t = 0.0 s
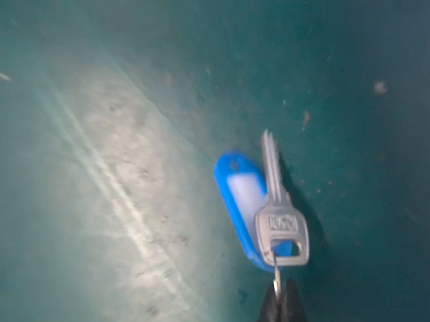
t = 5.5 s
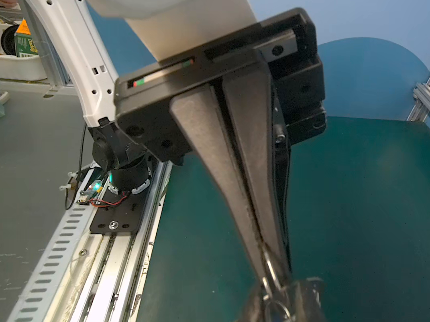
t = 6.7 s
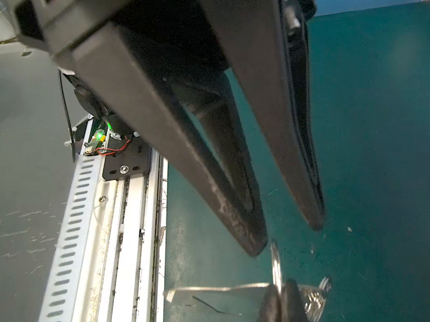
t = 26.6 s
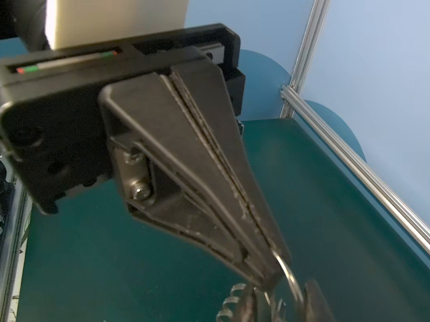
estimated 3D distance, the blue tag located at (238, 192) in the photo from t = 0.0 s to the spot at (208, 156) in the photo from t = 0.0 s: 0.021 meters
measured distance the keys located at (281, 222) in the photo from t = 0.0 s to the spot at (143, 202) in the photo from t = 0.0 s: 0.062 meters
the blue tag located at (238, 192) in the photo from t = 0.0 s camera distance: 0.121 meters
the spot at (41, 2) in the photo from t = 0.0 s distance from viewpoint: 0.139 meters
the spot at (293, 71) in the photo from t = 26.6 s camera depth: 0.889 meters
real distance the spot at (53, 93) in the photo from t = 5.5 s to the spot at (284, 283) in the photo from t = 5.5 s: 0.791 meters
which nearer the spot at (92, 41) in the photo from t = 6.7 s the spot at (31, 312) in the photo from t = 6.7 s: The spot at (92, 41) in the photo from t = 6.7 s
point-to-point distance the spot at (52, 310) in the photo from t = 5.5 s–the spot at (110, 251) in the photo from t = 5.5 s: 0.088 meters
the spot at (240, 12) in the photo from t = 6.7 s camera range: 0.070 meters
